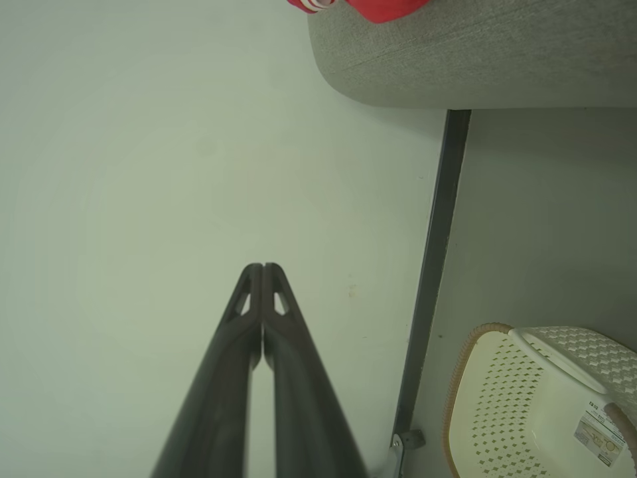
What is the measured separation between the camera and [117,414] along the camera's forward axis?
662 millimetres

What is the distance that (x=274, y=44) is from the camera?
0.506 m

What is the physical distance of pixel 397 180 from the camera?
2.140 ft

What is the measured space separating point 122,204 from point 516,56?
21.77 inches

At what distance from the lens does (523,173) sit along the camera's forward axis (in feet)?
1.830

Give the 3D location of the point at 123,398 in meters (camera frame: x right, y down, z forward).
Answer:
(-0.436, 0.356, 0.650)

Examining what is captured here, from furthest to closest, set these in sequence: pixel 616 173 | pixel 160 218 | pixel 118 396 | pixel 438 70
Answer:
pixel 118 396 > pixel 160 218 > pixel 616 173 > pixel 438 70

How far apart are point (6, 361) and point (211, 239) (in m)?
0.478

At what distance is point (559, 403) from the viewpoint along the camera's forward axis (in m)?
0.508

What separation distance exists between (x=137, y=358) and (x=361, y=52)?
0.677 metres

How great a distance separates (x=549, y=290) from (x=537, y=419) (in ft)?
0.713

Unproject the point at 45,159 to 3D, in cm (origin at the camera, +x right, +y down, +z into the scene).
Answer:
(-42.8, -12.8, 46.4)

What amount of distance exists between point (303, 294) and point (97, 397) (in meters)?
0.509

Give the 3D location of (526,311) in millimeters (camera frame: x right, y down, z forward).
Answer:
(343, 121, 567)

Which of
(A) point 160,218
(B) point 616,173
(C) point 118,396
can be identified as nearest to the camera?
(B) point 616,173

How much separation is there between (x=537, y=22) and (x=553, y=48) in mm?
18

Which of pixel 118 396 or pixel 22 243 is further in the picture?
pixel 118 396

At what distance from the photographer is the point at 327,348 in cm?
75.7

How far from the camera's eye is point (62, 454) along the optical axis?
2.128ft

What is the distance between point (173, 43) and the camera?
466 millimetres

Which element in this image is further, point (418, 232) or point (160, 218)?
point (418, 232)

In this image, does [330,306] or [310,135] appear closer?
[310,135]

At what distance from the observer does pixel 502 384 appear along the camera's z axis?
528mm
